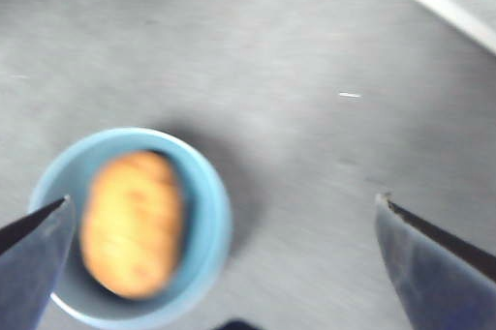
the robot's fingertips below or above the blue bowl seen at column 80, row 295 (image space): above
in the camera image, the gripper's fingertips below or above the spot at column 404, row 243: above
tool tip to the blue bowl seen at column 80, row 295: 0.06 m
